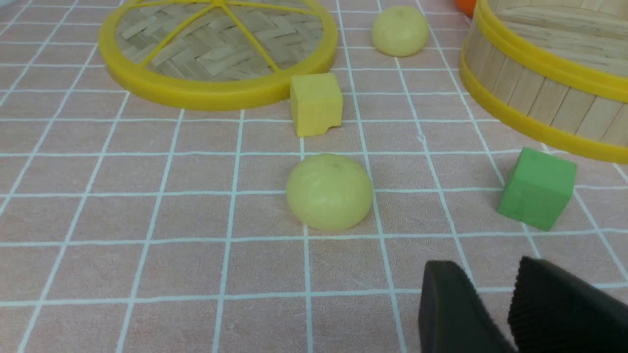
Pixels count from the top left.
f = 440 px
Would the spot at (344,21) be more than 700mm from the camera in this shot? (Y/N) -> N.
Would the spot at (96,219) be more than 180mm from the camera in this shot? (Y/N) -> Y.
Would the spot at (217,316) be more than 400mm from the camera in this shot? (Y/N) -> N.
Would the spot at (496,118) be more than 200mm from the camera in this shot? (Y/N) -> Y.
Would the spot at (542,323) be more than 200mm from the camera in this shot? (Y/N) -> N.
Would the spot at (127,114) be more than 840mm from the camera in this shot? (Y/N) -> N.
